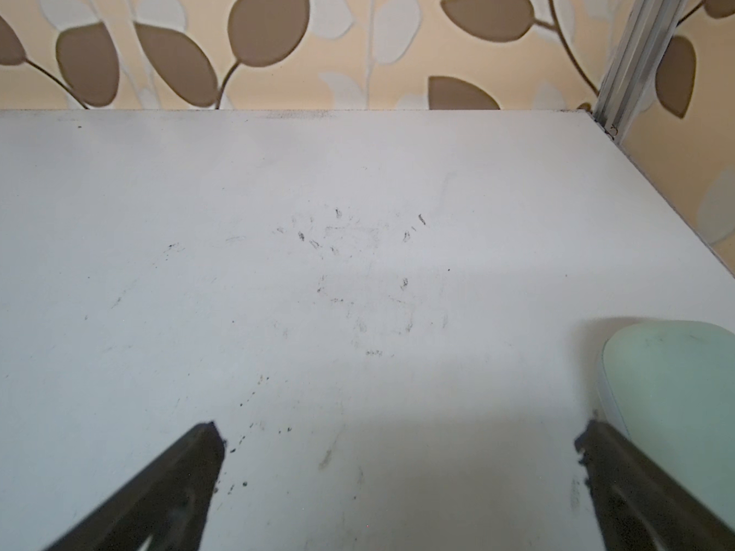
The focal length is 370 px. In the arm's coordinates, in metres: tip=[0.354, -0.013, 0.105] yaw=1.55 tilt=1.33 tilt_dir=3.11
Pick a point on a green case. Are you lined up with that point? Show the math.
Green case: at (714, 415)
Spot straight below the gripper: (387, 546)
Offset right in the image ≈ 0.134 m
Offset up in the image ≈ 0.031 m
Image right, in the arm's axes = (cos(yaw), sin(yaw)) = (cos(1.55), sin(1.55)) = (0.021, 1.000)
Image up, in the arm's axes = (-sin(yaw), cos(yaw)) = (-1.000, 0.021)
Move = offset right × image right + offset up × image up = 0.134 × (0.021, 1.000) + 0.031 × (-1.000, 0.021) = (-0.028, 0.135) m
Goal = tip + move = (0.354, -0.013) + (-0.028, 0.135) = (0.326, 0.122) m
Distance to move = √((-0.028)² + 0.135²) = 0.138 m
Lined up (within 0.02 m)? 0.138 ≥ 0.02, so no
